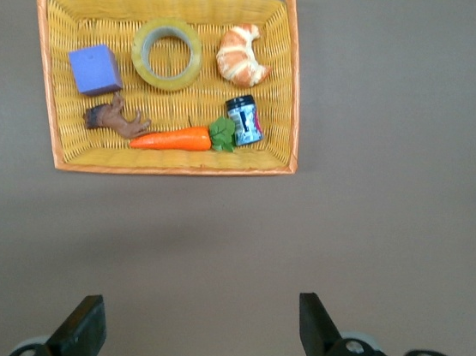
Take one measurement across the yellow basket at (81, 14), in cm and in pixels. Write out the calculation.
Actual size: about 39.6 cm
Edges: (43, 77), (299, 81)
Size in the image = sqrt((299 - 43)^2 + (81 - 77)^2) = 256 px
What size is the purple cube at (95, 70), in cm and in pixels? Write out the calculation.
Actual size: about 7.0 cm
Edges: (90, 47), (101, 93)
Size in the image = sqrt((101 - 90)^2 + (93 - 47)^2) = 47 px
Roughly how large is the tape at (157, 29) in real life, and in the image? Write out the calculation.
Actual size: about 11.1 cm
Edges: (166, 18), (166, 90)
Size in the image = 90 - 18 = 72 px
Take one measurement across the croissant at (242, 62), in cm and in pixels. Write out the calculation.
Actual size: about 9.8 cm
Edges: (232, 28), (250, 87)
Size in the image = sqrt((250 - 232)^2 + (87 - 28)^2) = 62 px
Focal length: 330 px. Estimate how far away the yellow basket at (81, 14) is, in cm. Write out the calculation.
Distance = focal length * actual size / size in the image = 330 * 39.6 / 256 = 51.0 cm
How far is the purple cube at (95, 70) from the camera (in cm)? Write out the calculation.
Distance = focal length * actual size / size in the image = 330 * 7.0 / 47 = 49.1 cm
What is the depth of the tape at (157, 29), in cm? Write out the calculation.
Distance = focal length * actual size / size in the image = 330 * 11.1 / 72 = 50.9 cm
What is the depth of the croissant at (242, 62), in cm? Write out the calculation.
Distance = focal length * actual size / size in the image = 330 * 9.8 / 62 = 52.2 cm
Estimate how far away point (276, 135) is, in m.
0.584
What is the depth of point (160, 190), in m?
0.601
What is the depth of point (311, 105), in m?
0.592
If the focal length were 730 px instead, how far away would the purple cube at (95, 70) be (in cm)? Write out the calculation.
Distance = focal length * actual size / size in the image = 730 * 7.0 / 47 = 108.7 cm
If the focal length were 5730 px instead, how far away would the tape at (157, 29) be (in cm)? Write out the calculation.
Distance = focal length * actual size / size in the image = 5730 * 11.1 / 72 = 883.4 cm
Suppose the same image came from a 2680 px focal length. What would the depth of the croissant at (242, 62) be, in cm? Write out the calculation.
Distance = focal length * actual size / size in the image = 2680 * 9.8 / 62 = 423.6 cm
